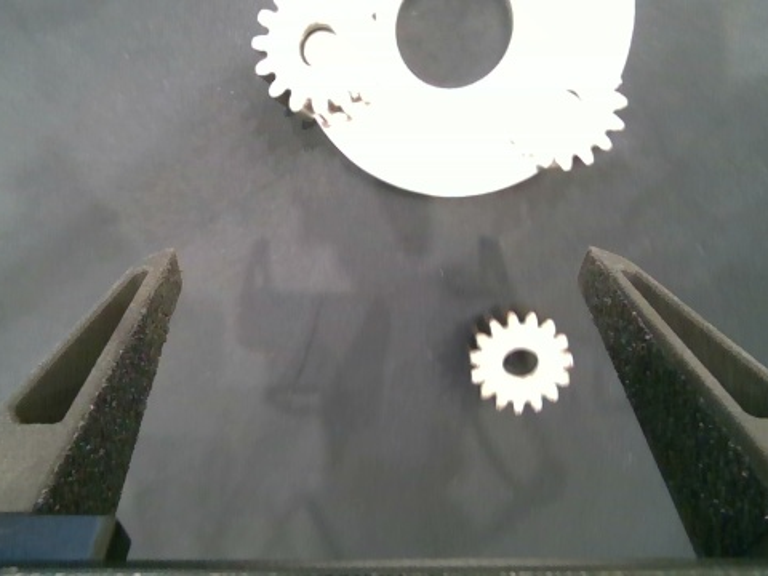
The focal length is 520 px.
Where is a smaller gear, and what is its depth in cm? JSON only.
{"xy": [519, 384], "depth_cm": 21.9}
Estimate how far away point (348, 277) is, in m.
0.242
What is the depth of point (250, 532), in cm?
27.2
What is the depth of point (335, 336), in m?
0.248
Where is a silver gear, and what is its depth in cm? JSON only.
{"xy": [319, 85], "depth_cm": 21.9}
